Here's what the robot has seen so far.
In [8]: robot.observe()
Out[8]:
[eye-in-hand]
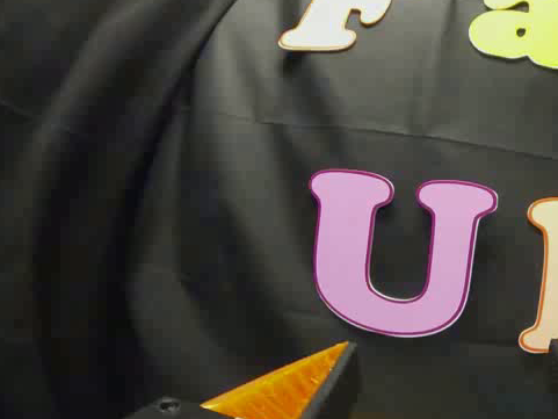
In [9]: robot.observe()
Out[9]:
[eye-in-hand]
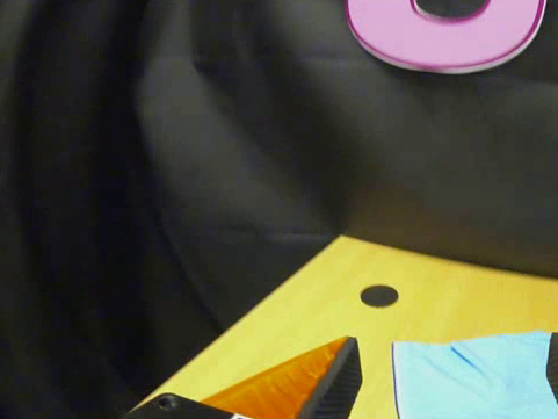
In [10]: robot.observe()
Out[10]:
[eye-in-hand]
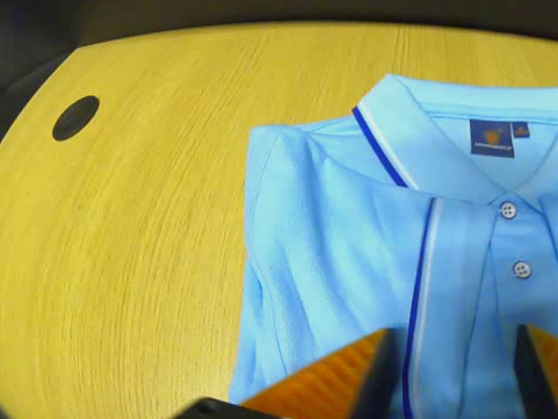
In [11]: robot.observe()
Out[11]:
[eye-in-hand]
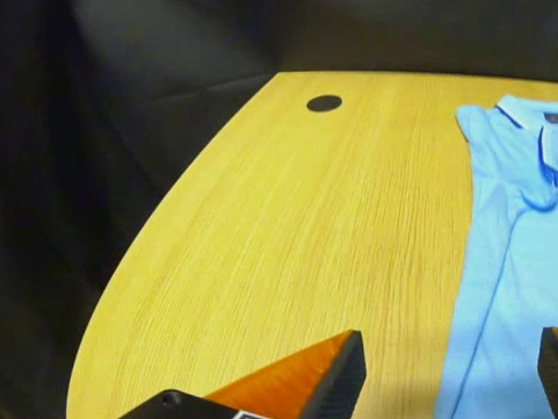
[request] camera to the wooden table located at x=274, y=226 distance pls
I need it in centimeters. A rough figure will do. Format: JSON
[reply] {"estimate_cm": 35}
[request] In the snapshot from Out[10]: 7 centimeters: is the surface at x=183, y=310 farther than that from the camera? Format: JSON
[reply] {"estimate": true}
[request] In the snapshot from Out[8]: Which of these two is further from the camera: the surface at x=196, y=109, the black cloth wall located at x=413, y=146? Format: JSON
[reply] {"estimate": "surface at x=196, y=109"}
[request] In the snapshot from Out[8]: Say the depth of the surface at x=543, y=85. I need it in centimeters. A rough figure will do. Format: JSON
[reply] {"estimate_cm": 50}
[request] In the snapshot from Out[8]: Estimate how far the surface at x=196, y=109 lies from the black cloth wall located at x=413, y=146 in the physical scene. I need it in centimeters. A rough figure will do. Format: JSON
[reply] {"estimate_cm": 44}
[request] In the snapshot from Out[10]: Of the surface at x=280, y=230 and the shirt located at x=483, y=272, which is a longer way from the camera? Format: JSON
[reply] {"estimate": "surface at x=280, y=230"}
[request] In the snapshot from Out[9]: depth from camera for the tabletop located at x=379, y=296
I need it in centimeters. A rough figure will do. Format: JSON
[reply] {"estimate_cm": 48}
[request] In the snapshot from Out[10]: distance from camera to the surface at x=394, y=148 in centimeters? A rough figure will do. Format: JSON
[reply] {"estimate_cm": 18}
